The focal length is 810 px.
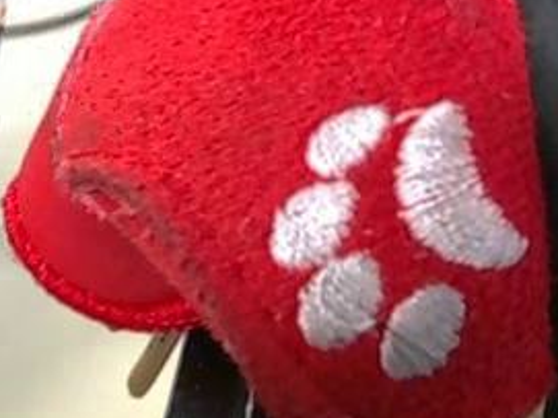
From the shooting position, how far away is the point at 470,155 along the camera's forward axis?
0.179ft

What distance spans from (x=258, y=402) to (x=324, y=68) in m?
0.03

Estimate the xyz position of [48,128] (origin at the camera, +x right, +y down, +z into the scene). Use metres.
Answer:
(-0.021, -0.008, 0.078)

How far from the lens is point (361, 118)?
56 mm

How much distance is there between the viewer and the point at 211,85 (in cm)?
6.0

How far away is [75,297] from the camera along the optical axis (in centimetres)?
7.6

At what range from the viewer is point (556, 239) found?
5.7cm

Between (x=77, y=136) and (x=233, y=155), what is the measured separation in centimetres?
1.3

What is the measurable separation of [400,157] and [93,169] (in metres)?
0.02

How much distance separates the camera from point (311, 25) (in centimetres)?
5.8

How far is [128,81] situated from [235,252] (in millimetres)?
16

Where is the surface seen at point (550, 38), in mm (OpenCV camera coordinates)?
(19, -12, 54)

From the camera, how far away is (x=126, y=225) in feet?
0.20

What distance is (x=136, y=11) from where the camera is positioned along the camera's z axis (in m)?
0.06

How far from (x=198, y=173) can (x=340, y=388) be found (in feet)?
0.06

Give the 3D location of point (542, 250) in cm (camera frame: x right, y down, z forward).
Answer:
(1.9, 0.3, 5.8)

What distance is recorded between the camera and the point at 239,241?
2.21 inches
